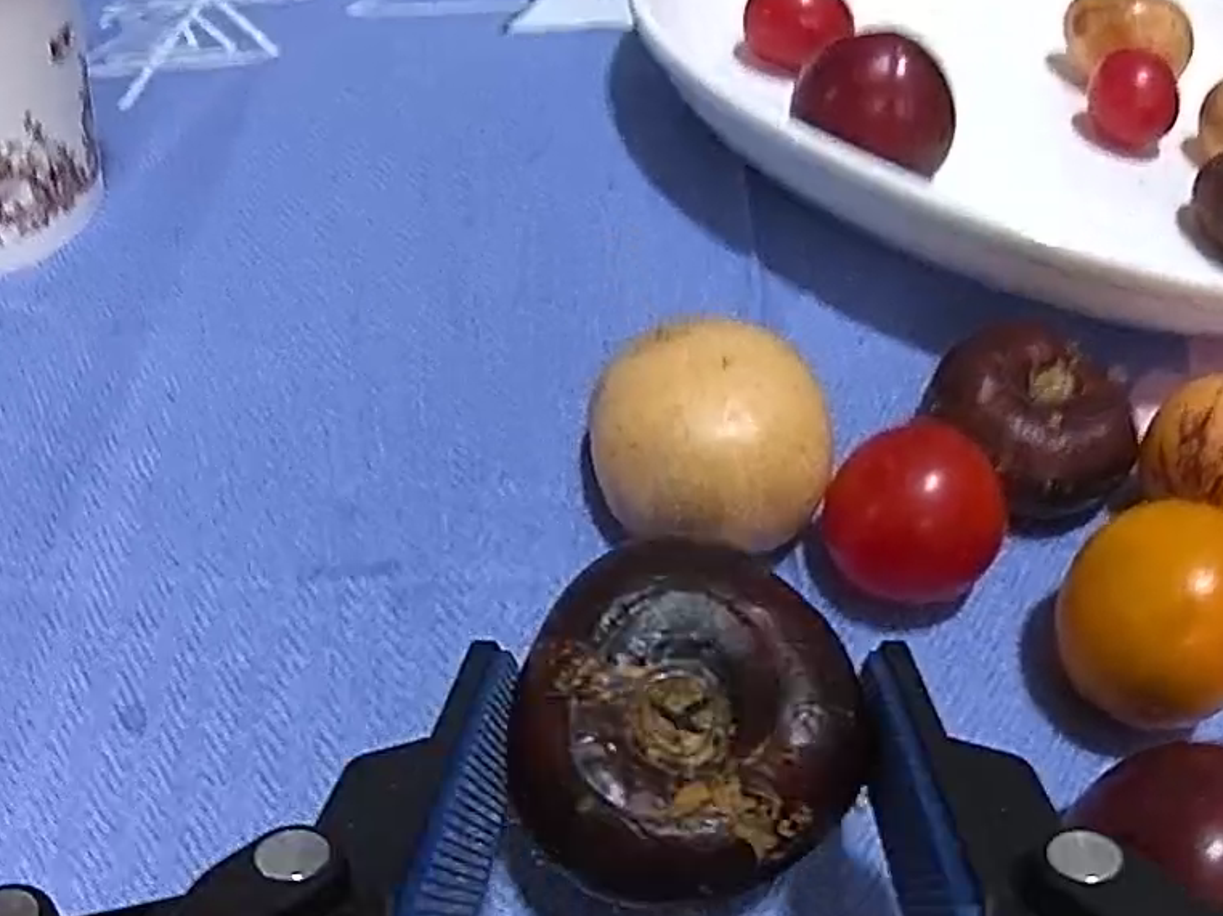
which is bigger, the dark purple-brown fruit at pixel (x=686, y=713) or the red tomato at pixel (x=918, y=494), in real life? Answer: dark purple-brown fruit
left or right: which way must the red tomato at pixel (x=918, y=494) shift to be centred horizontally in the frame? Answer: left
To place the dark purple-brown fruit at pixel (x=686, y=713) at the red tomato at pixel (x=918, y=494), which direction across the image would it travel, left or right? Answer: right
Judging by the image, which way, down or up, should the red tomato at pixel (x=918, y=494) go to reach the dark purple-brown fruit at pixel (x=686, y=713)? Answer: down
